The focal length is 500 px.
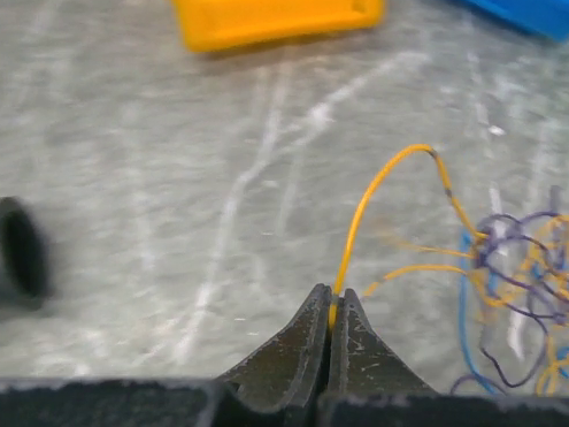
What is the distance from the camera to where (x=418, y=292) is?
28.6 centimetres

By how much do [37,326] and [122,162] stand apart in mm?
96

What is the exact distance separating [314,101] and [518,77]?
0.151m

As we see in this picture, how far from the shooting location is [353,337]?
9.9 centimetres

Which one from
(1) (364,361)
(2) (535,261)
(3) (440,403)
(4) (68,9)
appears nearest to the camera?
(3) (440,403)

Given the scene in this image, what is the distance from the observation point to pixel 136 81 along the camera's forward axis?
0.311 m

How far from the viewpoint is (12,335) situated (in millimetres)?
264

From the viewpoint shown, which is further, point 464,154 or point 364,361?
point 464,154

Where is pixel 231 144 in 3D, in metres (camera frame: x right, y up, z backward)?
(-0.030, 0.040, -0.304)

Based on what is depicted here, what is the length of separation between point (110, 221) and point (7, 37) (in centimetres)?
12.4

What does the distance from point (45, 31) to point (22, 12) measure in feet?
0.058

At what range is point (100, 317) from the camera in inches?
10.61

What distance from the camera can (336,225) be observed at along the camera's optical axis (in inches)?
11.59

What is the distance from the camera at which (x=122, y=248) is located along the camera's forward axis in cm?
28.1

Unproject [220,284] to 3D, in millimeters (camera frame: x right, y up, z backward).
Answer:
(-34, -39, -279)

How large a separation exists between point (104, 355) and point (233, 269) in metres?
0.078

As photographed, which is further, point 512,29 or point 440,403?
point 512,29

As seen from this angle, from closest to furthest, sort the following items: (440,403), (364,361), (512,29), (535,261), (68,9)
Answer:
(440,403) → (364,361) → (535,261) → (68,9) → (512,29)

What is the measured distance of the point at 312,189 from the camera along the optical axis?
0.984ft

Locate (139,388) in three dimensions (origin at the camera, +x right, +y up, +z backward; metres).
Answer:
(-0.010, -0.012, -0.036)

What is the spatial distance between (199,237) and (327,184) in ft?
0.264

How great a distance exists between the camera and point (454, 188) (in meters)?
0.308

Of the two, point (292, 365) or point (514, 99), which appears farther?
point (514, 99)
